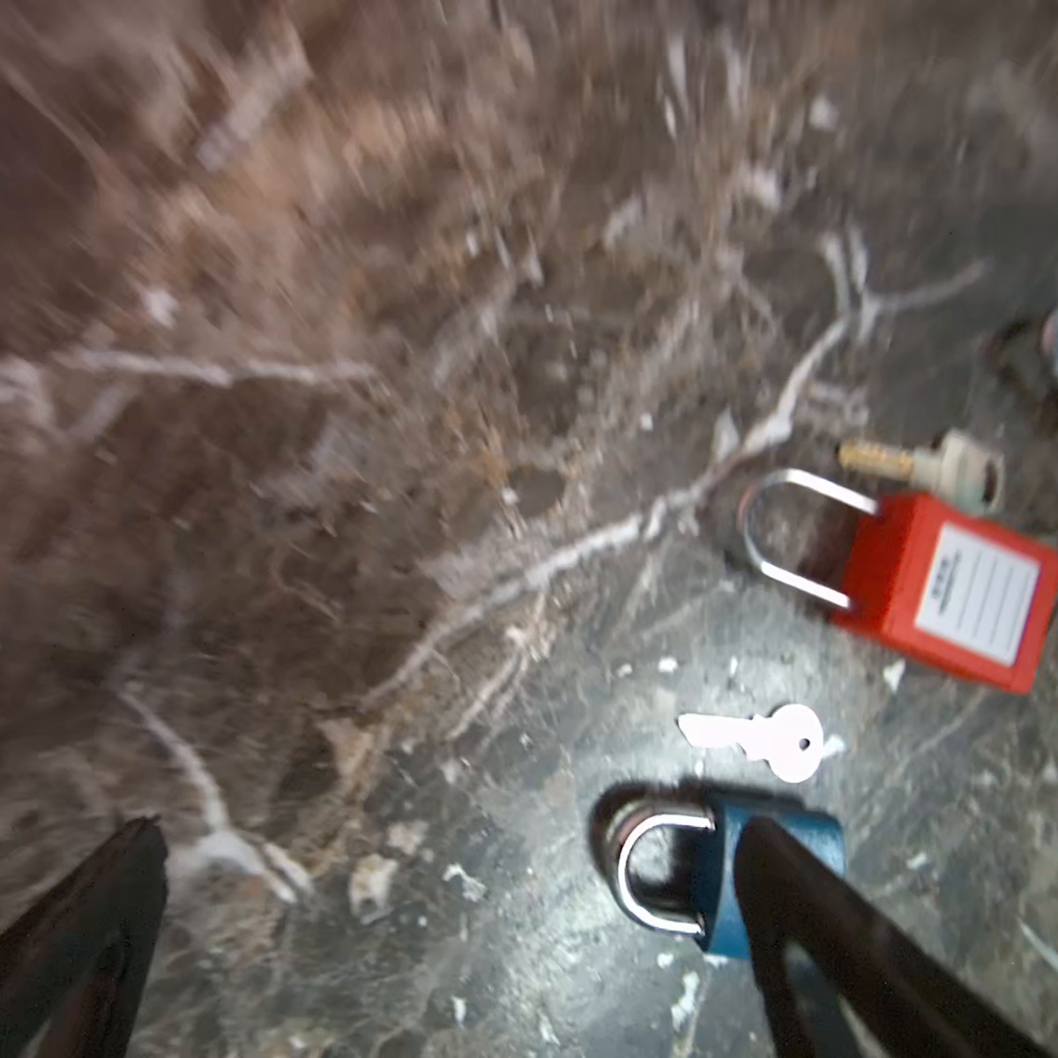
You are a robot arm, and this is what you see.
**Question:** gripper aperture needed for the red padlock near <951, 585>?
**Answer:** Roughly 0.040 metres.

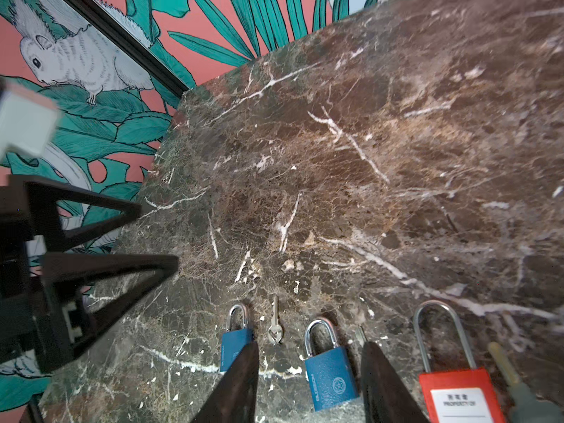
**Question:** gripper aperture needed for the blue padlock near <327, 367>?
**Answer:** Roughly 0.036 metres.

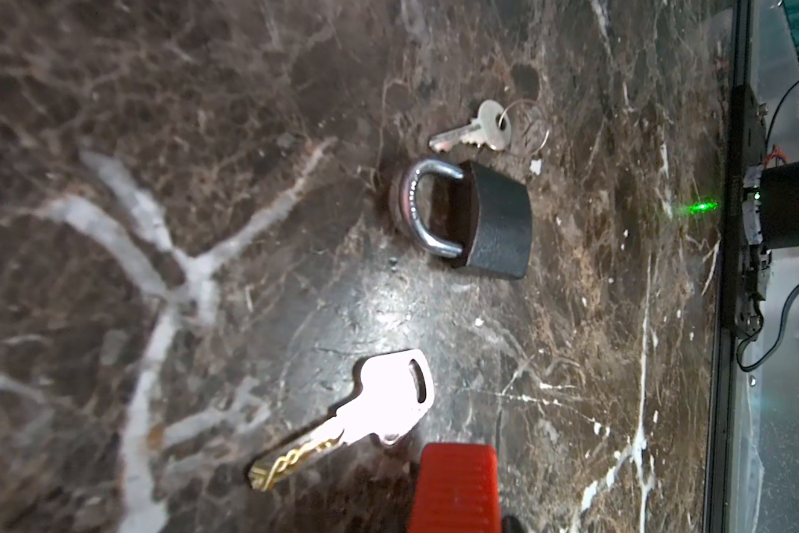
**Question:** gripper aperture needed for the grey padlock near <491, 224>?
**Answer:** Roughly 0.030 metres.

